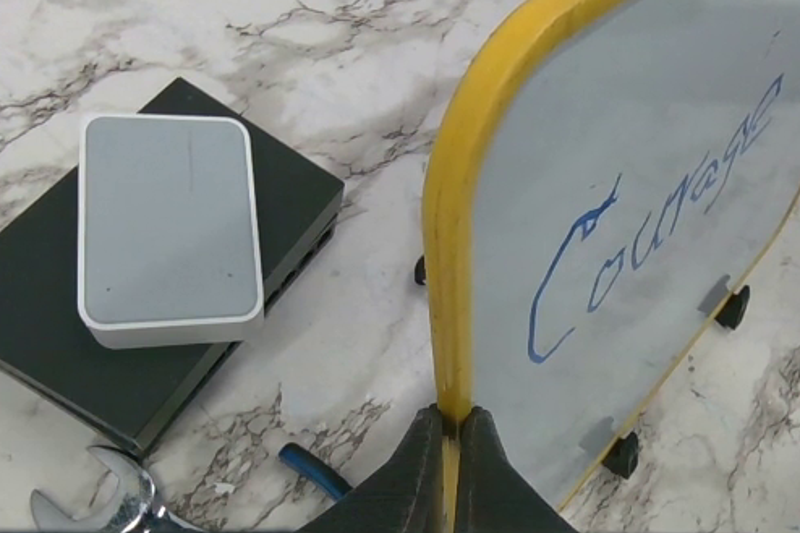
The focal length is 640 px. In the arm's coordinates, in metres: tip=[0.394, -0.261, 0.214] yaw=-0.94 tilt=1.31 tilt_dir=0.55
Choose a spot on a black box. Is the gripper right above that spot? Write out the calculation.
Black box: at (36, 308)
Going straight down, the gripper lands at: (457, 425)
Gap right in the image ≈ -0.147 m
Gap up in the image ≈ 0.077 m
Image right, in the arm's axes = (cos(yaw), sin(yaw)) = (cos(-0.94), sin(-0.94)) = (0.590, -0.808)
Image up, in the arm's axes = (-sin(yaw), cos(yaw)) = (0.808, 0.590)
Move = gap right * image right + gap up * image up = -0.147 * (0.590, -0.808) + 0.077 * (0.808, 0.590) = (-0.025, 0.164) m
Goal = tip + move = (0.394, -0.261) + (-0.025, 0.164) = (0.369, -0.097) m
Distance to move = sqrt((-0.025)^2 + 0.164^2) = 0.166 m
Lined up (within 0.02 m)? 0.166 >= 0.02, so no
